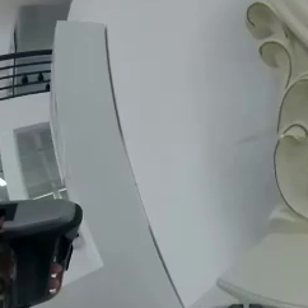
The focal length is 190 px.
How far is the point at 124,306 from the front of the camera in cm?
73.1

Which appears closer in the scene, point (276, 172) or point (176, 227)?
point (276, 172)

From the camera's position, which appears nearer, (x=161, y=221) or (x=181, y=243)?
(x=181, y=243)

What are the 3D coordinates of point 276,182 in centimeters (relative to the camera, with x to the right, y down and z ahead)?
(15.0, 3.1, 20.7)

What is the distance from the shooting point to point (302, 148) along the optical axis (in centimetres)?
18.2

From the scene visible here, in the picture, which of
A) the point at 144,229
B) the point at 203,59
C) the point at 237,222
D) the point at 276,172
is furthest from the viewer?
the point at 144,229

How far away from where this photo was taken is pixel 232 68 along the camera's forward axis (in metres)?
0.365

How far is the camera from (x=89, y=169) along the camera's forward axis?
859 mm

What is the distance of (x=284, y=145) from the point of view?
19.8 centimetres

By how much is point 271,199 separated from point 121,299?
0.794 meters

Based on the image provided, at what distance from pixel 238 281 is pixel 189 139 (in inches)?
15.83

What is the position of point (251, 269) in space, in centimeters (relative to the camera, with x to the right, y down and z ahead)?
(9.3, 11.9, 15.7)

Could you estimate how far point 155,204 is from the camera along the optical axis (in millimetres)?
764

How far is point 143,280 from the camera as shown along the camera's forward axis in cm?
79.3

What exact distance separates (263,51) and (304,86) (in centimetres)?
7.5

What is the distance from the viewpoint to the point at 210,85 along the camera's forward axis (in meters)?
0.424

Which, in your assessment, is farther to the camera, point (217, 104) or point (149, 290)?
point (149, 290)

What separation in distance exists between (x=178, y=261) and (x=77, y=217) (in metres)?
0.635

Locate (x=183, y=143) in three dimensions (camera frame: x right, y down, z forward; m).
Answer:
(0.078, -0.030, 0.535)

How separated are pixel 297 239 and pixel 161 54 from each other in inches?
23.70

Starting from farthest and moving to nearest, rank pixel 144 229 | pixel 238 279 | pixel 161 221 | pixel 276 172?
1. pixel 144 229
2. pixel 161 221
3. pixel 276 172
4. pixel 238 279

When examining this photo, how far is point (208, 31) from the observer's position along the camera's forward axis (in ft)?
1.365

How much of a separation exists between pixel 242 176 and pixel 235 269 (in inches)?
8.99
